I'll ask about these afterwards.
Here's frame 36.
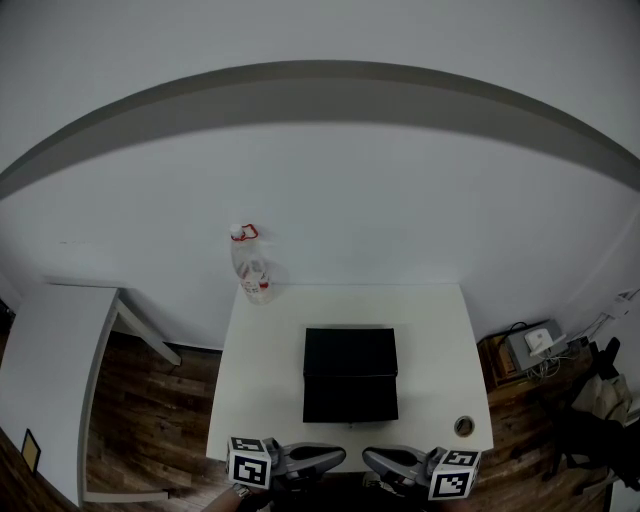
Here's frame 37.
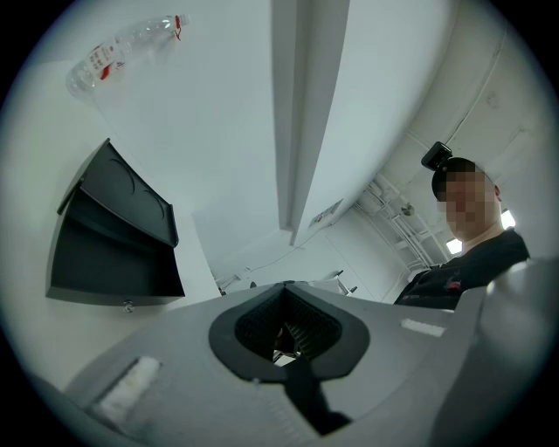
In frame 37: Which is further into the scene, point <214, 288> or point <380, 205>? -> Point <380, 205>.
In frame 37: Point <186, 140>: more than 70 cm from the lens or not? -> Nope.
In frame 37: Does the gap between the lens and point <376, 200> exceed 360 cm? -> Nope.
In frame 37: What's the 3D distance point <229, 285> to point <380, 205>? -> 267.1 cm.
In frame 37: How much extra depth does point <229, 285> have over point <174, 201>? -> 132.9 cm.
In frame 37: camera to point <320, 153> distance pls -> 57.0 cm.
